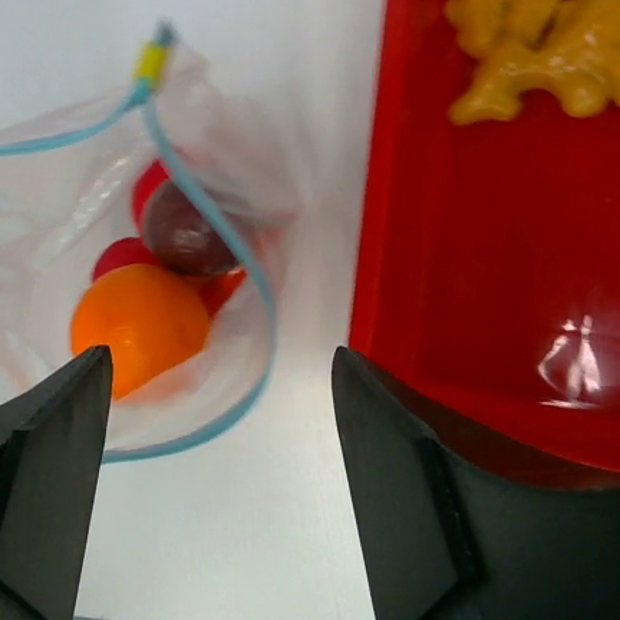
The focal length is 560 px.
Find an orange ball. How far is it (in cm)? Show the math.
Pixel: (139, 310)
Endpoints: (106, 274), (164, 371)
Size in pixels = sqrt((164 - 106)^2 + (371 - 274)^2) = 113 px
Real size ≈ 6.2 cm
Distance from the camera = focal length * real size / size in pixels = 560 * 6.2 / 113 = 30.7 cm
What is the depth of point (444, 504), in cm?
7.4
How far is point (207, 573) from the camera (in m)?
0.41
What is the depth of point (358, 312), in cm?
28.3
